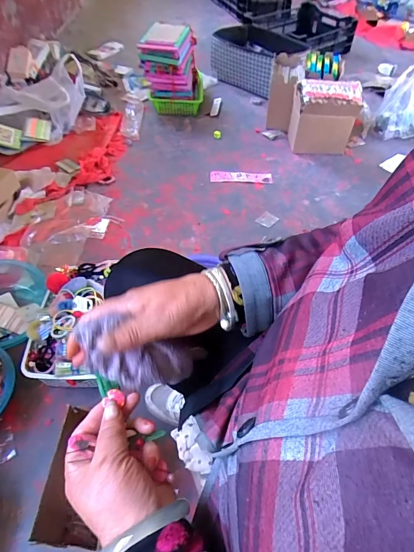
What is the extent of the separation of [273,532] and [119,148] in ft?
4.943

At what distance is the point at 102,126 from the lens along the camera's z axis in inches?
61.90

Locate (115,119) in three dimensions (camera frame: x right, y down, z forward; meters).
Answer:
(-0.393, -0.691, 1.628)

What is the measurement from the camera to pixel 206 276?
1.088 ft

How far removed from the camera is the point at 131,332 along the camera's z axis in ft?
0.986

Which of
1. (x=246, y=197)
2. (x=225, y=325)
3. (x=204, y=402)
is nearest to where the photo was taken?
(x=225, y=325)

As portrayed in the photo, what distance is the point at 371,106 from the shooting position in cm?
180.8

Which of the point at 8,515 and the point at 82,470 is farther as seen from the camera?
the point at 8,515

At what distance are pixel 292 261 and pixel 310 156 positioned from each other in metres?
1.264

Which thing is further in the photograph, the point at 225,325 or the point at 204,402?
the point at 204,402

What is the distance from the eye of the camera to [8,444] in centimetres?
74.1

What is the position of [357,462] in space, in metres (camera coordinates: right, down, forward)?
(0.068, 0.084, 0.145)

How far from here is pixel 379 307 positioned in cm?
18.2

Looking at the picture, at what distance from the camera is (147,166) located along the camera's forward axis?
1.384 metres

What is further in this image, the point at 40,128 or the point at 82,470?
the point at 40,128

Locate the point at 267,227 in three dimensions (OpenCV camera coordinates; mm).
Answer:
(207, -160, 1146)

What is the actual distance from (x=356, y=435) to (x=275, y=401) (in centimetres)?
6.4

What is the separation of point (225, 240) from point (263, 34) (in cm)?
157.2

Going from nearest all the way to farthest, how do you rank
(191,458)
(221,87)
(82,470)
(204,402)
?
(82,470) < (204,402) < (191,458) < (221,87)

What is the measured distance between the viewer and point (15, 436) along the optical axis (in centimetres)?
75.3

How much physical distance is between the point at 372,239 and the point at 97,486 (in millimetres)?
267

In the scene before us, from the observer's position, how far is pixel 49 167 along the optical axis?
4.572 ft

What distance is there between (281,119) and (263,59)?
338 millimetres
